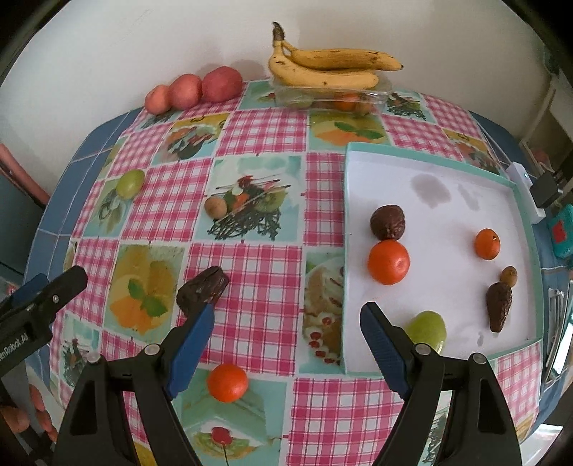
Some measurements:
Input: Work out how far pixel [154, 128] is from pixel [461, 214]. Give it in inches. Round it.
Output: 21 in
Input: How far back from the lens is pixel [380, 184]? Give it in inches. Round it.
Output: 9 in
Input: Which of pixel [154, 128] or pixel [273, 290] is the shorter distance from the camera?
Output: pixel [273, 290]
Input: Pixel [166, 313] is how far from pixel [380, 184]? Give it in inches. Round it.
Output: 11 in
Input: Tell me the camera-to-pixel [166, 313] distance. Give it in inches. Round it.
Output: 8 in
